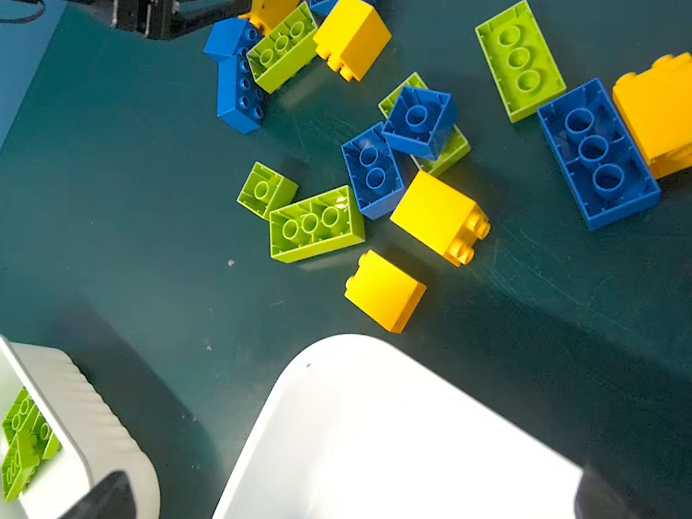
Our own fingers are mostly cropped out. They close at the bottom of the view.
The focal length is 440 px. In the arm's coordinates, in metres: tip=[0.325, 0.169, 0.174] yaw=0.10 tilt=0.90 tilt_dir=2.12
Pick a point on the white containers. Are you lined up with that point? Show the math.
White containers: at (366, 463)
Where the gripper would land if it went straight down: (491, 437)
Error right in the image ≈ -0.072 m
Error up in the image ≈ -0.016 m
Image right, in the arm's axes = (cos(yaw), sin(yaw)) = (cos(0.10), sin(0.10)) = (0.995, 0.100)
Image up, in the arm's axes = (-sin(yaw), cos(yaw)) = (-0.100, 0.995)
Move = error right × image right + error up × image up = -0.072 × (0.995, 0.100) + (-0.016) × (-0.100, 0.995) = (-0.070, -0.023) m
New position = tip + move = (0.325, 0.169) + (-0.070, -0.023) = (0.255, 0.146) m
Distance to move = √((-0.070)² + (-0.023)²) = 0.074 m
Lined up (within 0.02 m)? 0.074 ≥ 0.02, so no
